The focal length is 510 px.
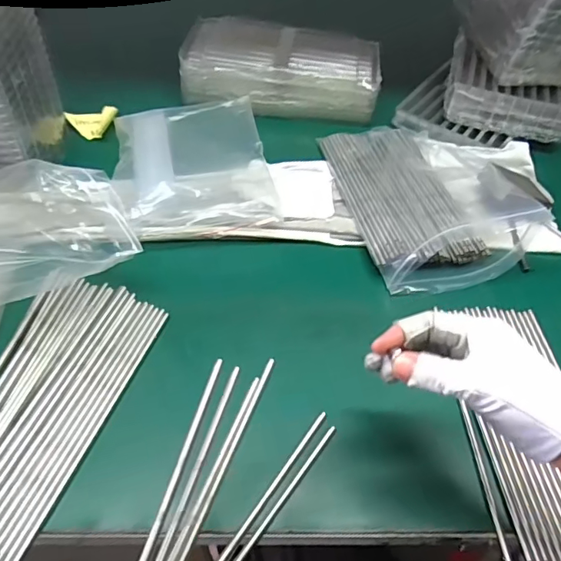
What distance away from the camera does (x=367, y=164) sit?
2.160 ft

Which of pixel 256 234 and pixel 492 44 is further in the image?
pixel 492 44

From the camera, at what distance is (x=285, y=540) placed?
37.5 centimetres

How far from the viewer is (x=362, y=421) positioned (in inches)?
17.86

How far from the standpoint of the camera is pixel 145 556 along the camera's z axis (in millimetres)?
289

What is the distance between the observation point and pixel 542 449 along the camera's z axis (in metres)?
0.30

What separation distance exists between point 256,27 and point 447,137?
0.33 metres

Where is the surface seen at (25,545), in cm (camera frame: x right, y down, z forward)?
(-18.0, 18.7, 36.1)

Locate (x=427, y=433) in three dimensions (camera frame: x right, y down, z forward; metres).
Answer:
(0.126, 0.131, 0.437)

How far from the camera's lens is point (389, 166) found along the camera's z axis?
0.66m

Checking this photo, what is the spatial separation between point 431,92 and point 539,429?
0.60 metres

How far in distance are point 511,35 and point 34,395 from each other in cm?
69.5

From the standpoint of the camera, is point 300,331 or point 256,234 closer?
point 300,331

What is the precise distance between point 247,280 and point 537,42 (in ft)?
1.58

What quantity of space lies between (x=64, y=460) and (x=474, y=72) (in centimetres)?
70.3

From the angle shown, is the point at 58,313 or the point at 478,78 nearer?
the point at 58,313

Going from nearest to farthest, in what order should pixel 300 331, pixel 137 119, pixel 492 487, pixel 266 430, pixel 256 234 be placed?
pixel 492 487 < pixel 266 430 < pixel 300 331 < pixel 256 234 < pixel 137 119

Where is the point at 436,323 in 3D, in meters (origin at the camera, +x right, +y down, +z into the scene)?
(0.100, 0.027, 0.329)

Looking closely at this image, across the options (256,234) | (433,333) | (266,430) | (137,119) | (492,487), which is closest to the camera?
(433,333)

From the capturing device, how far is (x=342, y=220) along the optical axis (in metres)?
0.58

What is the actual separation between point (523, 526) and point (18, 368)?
1.414 feet

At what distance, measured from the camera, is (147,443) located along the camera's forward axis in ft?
1.38

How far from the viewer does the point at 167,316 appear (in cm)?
50.2
